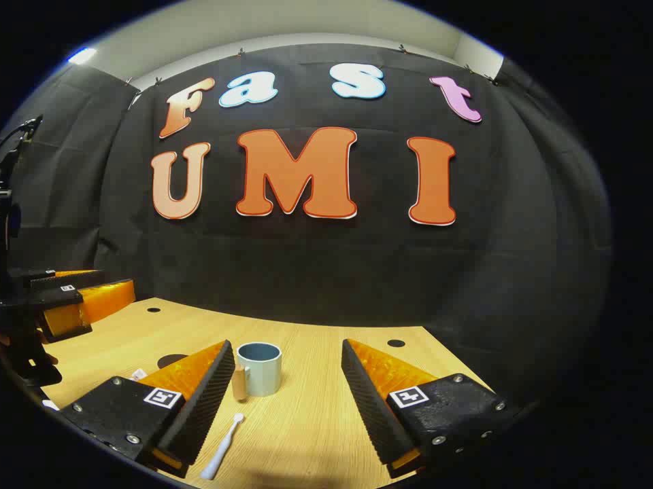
* **pale blue-grey cup position in the image:** column 259, row 369
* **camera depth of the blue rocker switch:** Not in this picture.
